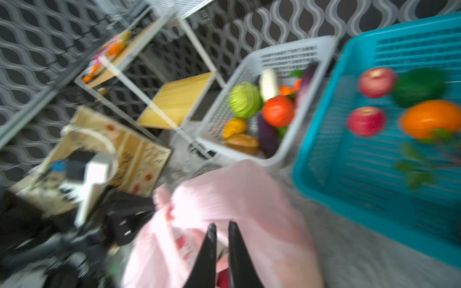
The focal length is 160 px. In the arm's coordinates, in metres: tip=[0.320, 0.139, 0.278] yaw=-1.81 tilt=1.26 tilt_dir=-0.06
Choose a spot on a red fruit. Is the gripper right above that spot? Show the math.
Red fruit: pixel (367, 118)
Spot straight below the gripper: (300, 273)
Error right in the image ~ 0.190 m
Error up in the image ~ 0.195 m
Image right, in the arm's axes = (cos(yaw), sin(yaw)) = (cos(-1.81), sin(-1.81)) = (-0.237, -0.972)
Image up, in the arm's axes = (-sin(yaw), cos(yaw)) = (0.972, -0.237)
Move = error right * image right + error up * image up = 0.190 * (-0.237, -0.972) + 0.195 * (0.972, -0.237) = (0.145, -0.231) m
New position = tip + move = (0.320, 0.139) + (0.145, -0.231) = (0.465, -0.092) m
Distance to move = sqrt(0.145**2 + (-0.231)**2) = 0.273 m
Lined up (within 0.02 m)? 0.273 >= 0.02, so no
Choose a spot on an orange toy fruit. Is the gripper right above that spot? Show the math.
Orange toy fruit: pixel (279, 106)
Spot straight below the gripper: (300, 273)
Error right in the image ~ 0.059 m (measured in the arm's xy plane; from this camera angle, the point appears left of the landing spot)
Error up in the image ~ 0.282 m
Image right, in the arm's axes = (cos(yaw), sin(yaw)) = (cos(-1.81), sin(-1.81)) = (-0.237, -0.972)
Image up, in the arm's axes = (-sin(yaw), cos(yaw)) = (0.972, -0.237)
Move = error right * image right + error up * image up = 0.059 * (-0.237, -0.972) + 0.282 * (0.972, -0.237) = (0.260, -0.124) m
New position = tip + move = (0.320, 0.139) + (0.260, -0.124) = (0.580, 0.015) m
Distance to move = sqrt(0.260**2 + (-0.124)**2) = 0.288 m
Lined up (within 0.02 m)? 0.288 >= 0.02, so no
